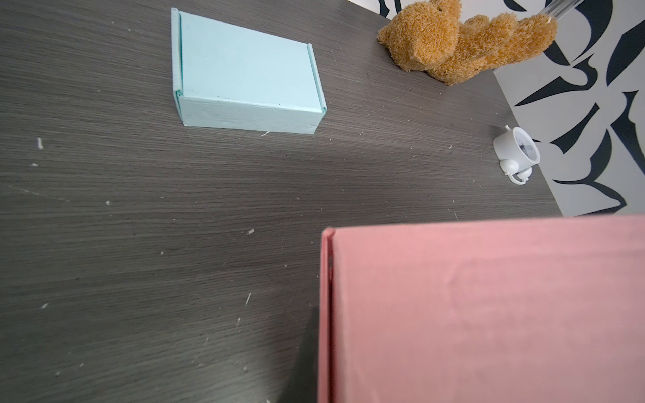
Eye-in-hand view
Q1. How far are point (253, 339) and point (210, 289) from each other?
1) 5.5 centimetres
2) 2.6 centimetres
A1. 1

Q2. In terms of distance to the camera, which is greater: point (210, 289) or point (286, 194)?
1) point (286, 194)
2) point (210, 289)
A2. 1

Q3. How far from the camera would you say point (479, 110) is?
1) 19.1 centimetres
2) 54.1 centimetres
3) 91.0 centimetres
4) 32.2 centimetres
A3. 2

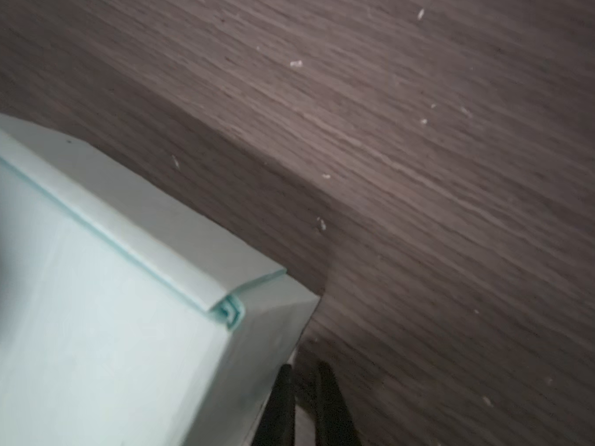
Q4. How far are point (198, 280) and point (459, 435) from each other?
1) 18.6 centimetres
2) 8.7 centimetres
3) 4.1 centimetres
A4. 2

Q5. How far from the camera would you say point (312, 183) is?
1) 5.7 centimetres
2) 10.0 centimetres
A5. 2

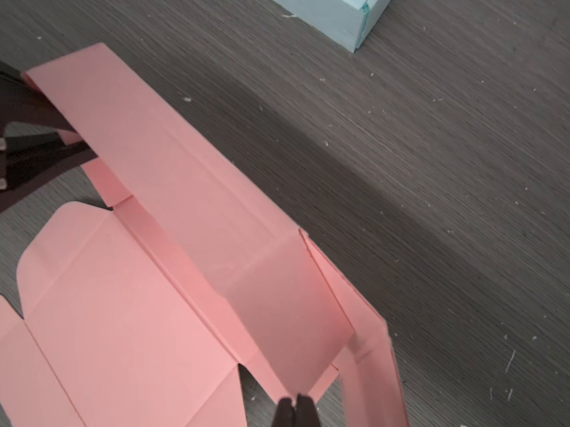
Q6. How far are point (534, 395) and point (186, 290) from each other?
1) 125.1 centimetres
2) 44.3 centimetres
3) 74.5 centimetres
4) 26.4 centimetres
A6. 4

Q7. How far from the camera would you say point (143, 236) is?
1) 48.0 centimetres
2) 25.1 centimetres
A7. 2

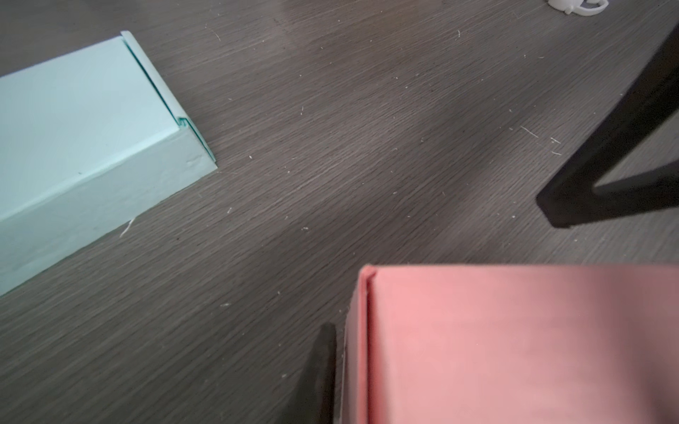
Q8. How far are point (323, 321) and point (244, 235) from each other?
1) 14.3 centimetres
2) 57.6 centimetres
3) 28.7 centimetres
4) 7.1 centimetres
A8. 4

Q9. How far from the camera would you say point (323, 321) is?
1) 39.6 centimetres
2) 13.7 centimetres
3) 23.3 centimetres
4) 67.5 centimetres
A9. 2

